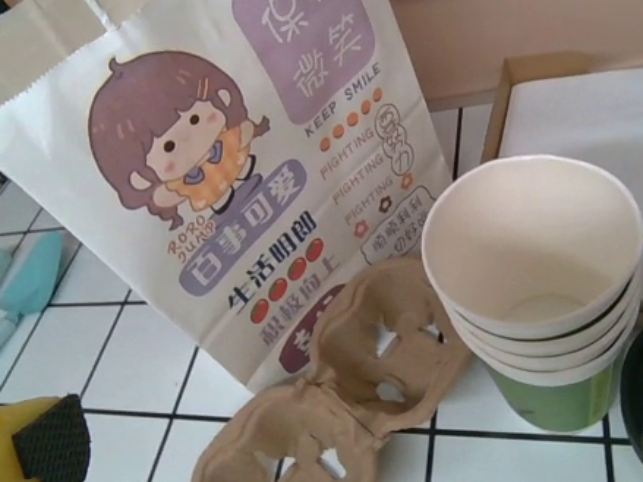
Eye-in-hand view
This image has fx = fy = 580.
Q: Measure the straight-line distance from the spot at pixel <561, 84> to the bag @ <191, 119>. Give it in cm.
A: It comes to 31.5 cm.
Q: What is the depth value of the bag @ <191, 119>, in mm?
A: Close to 262 mm.
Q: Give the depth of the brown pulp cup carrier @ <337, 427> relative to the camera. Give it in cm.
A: Approximately 35.2 cm.
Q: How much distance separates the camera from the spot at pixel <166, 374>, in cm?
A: 47.3 cm, roughly.
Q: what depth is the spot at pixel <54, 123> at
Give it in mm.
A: Roughly 224 mm from the viewpoint.
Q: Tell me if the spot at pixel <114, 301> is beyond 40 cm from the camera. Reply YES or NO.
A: YES
